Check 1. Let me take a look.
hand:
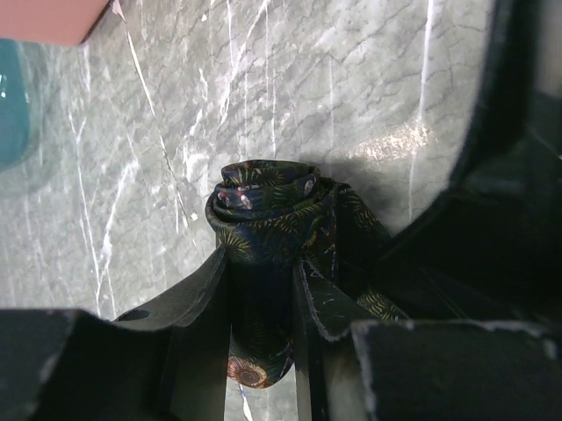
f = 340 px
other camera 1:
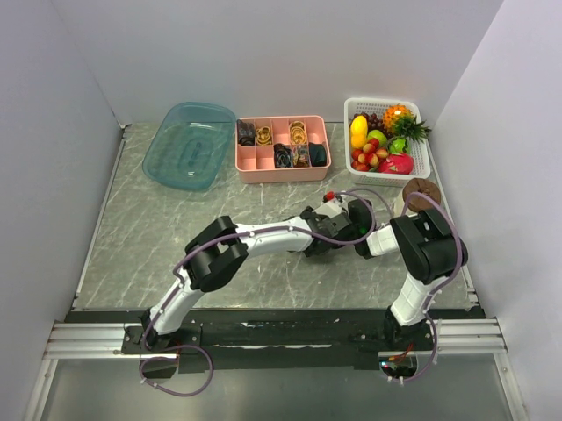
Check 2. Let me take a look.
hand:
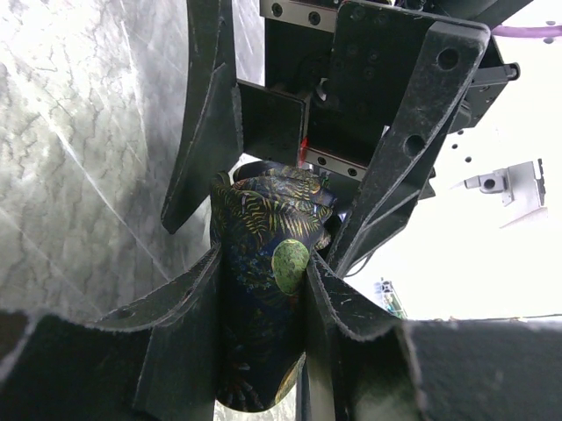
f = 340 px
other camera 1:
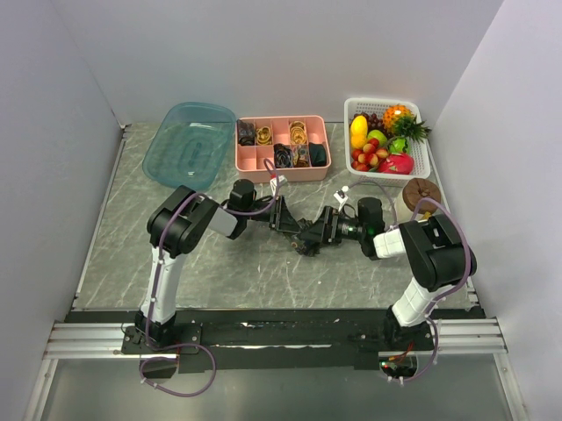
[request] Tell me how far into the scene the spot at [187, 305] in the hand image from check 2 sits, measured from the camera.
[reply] Depth: 8.4 centimetres.
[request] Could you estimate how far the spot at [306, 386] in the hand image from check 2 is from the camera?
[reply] I'd estimate 32.3 centimetres.
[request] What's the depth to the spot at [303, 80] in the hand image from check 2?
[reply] Approximately 18.9 centimetres.
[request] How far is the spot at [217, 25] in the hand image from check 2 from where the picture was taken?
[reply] Maybe 15.9 centimetres.
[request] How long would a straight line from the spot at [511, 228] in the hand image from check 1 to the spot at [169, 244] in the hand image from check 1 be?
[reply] Roughly 22.2 centimetres in a straight line.
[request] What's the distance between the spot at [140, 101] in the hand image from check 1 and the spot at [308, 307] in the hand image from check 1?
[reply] Somewhere around 21.8 centimetres.
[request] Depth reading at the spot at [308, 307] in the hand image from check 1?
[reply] Close to 8.2 centimetres.
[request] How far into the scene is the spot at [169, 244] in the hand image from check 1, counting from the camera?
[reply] About 25.2 centimetres from the camera.
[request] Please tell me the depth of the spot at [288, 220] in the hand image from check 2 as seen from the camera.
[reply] Estimated at 11.5 centimetres.
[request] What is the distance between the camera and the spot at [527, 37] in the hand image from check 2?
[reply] Around 26.0 centimetres.
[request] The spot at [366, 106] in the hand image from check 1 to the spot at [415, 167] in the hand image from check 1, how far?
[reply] About 3.5 centimetres apart.
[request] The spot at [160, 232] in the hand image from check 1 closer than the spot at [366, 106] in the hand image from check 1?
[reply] No
